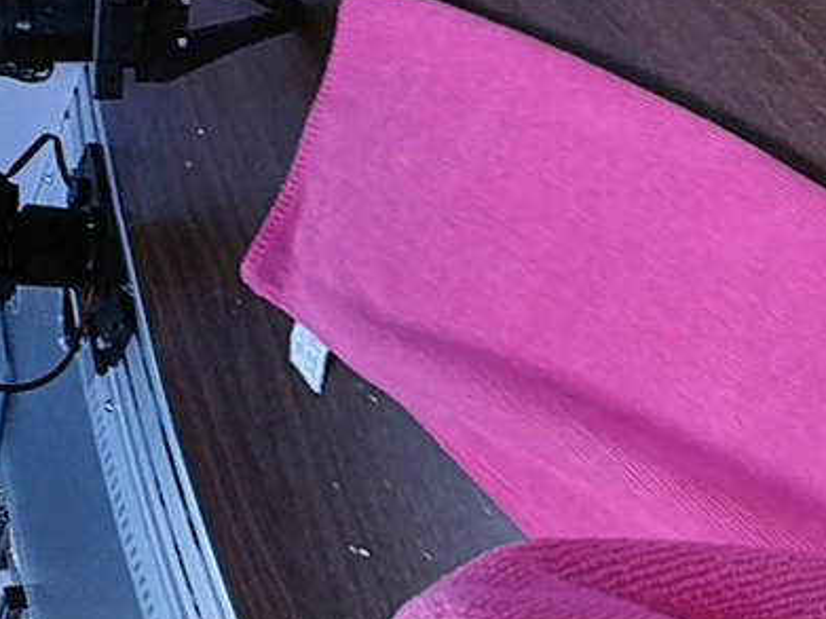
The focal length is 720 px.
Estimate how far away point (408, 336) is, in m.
0.270
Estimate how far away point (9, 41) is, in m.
0.265
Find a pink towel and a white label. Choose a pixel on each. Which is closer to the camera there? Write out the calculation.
Pink towel: at (658, 339), depth ≈ 20.3 cm
White label: at (309, 355), depth ≈ 32.0 cm
Comparison: 20.3 < 32.0
Answer: pink towel
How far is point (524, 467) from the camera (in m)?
0.232
